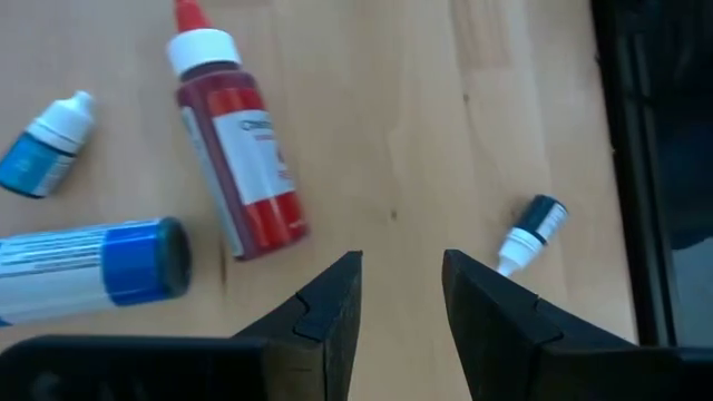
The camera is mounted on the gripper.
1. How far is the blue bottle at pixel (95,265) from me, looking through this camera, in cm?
Seen from the camera, the blue bottle at pixel (95,265) lies at a depth of 13 centimetres.
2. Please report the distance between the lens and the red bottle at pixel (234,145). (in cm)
From the look of it, the red bottle at pixel (234,145) is 14 centimetres from the camera.
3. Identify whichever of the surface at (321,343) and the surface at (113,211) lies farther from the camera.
Measured from the camera, the farther of the surface at (321,343) and the surface at (113,211) is the surface at (113,211).
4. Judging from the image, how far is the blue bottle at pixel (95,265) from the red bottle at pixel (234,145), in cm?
The 3D distance between the blue bottle at pixel (95,265) and the red bottle at pixel (234,145) comes to 7 centimetres.
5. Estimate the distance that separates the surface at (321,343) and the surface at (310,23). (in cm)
Between the surface at (321,343) and the surface at (310,23), the distance is 17 centimetres.
